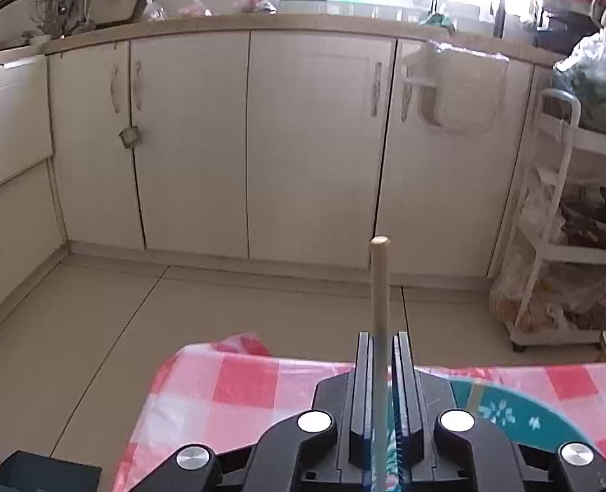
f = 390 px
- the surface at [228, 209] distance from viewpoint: 113.0 cm.
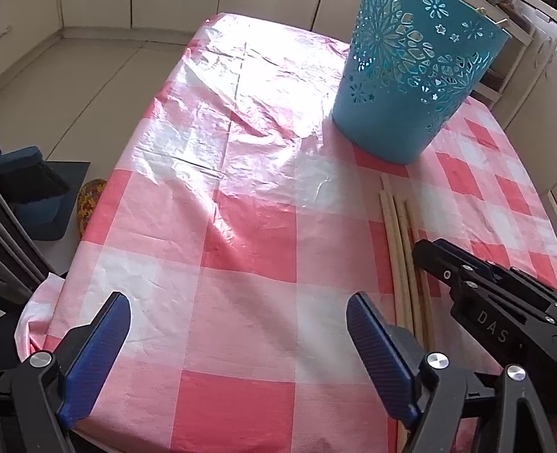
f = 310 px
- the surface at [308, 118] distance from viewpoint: 27.0 cm.
